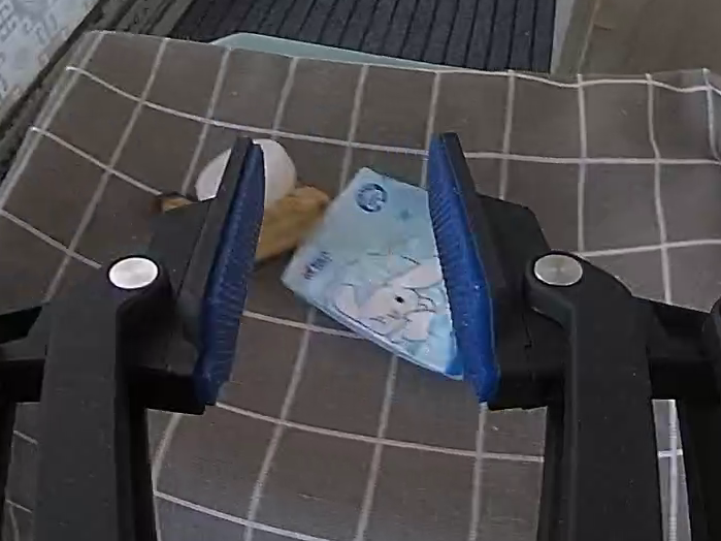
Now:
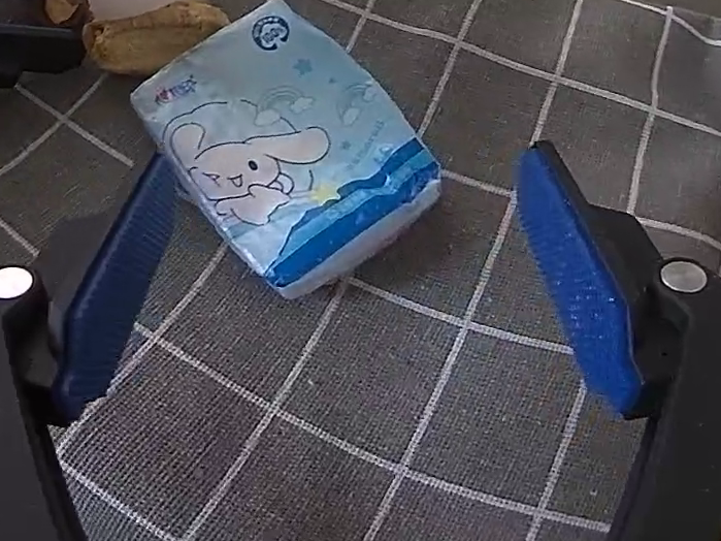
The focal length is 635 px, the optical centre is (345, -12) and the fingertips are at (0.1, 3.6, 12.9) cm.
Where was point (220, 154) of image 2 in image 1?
[374, 300]
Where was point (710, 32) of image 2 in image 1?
[682, 84]
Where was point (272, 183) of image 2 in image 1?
[419, 307]
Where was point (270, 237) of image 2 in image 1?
[437, 346]
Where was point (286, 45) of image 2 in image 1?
[387, 204]
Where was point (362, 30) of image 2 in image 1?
[428, 167]
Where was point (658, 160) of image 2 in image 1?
[672, 197]
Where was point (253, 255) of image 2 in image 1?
[431, 362]
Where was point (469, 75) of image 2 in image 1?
[520, 178]
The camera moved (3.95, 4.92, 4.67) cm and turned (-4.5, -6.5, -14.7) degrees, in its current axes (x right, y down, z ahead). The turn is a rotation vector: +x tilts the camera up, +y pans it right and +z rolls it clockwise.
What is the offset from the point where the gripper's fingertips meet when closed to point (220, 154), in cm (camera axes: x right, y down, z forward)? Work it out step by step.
Match in image 1: (374, 300)
Lens distortion: large, but it has little effect on this depth
With the camera's turn undone = (374, 300) rotated by (4.5, 6.5, 14.7) degrees = (372, 248)
Shift in x = 372 - 220 = 152 px
Pixels from centre = 372 - 345 = 27 px
Depth = (focal length × move right - pixels from centre × move ahead) / shift = (635 × 3.95 - 27 × 4.67) / 152 = (2508.25 - 126.09) / 152 = 2382.16 / 152 = 15.7 cm
Right of the camera ≈ -3.2 cm
Down from the camera ≈ 4.3 cm
From the fingertips = (right, down, depth) - fingertips = (-3.2, 4.3, 15.7) - (0.1, 3.6, 12.9) = (-3.3, 0.7, 2.8) cm
Between the fingers? no
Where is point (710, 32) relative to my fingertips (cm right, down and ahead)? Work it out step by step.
Match in image 1: (682, 84)
Lens distortion: too large to triangulate
Depth ≈ 19.5 cm
Right of the camera ≈ 12.7 cm
Down from the camera ≈ 1.5 cm
From the fingertips = (right, down, depth) - fingertips = (12.7, 1.5, 19.5) - (0.1, 3.6, 12.9) = (12.6, -2.1, 6.6) cm
Between the fingers? no
